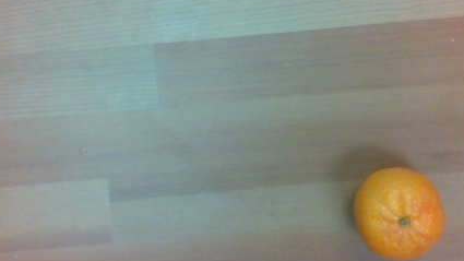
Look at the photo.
Width-wise, the tangerine comes in at 5 centimeters.
